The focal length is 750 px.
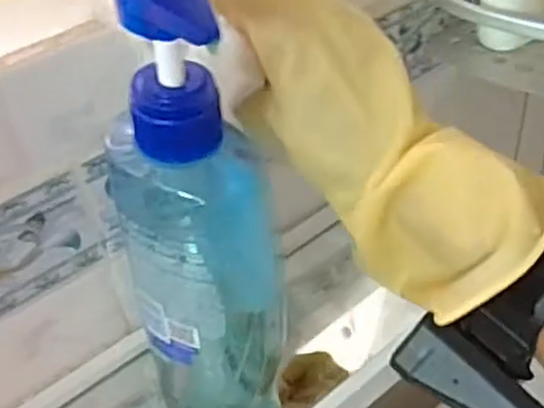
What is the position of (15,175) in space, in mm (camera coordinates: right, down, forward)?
(-116, -13, 373)

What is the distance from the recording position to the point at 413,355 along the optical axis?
329mm

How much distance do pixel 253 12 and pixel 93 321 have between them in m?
0.211

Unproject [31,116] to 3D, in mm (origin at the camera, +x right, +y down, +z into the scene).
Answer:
(-106, -40, 364)

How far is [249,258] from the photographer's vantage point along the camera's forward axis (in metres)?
0.375

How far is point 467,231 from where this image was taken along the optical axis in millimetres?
319

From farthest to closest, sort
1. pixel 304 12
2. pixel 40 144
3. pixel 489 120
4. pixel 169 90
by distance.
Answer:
pixel 489 120 → pixel 40 144 → pixel 304 12 → pixel 169 90

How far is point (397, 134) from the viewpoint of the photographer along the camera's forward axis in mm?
338

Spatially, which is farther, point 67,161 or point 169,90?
point 67,161

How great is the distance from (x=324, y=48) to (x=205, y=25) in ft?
0.312

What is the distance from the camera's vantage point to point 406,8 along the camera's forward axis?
1.607 feet

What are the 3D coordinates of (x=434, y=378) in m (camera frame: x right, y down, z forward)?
(0.072, 0.077, 0.325)

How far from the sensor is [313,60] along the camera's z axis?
335mm

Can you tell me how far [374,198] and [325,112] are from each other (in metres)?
0.046

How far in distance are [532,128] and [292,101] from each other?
0.416 metres

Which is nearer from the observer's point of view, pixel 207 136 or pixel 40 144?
pixel 207 136

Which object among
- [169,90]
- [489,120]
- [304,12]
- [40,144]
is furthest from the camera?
[489,120]

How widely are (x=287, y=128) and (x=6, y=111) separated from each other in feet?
0.398

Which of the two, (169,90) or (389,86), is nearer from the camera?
(169,90)

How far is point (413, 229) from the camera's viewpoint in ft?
1.111

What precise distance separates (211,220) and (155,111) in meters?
0.073

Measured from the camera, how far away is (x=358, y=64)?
348 mm

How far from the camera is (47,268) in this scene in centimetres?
41.2
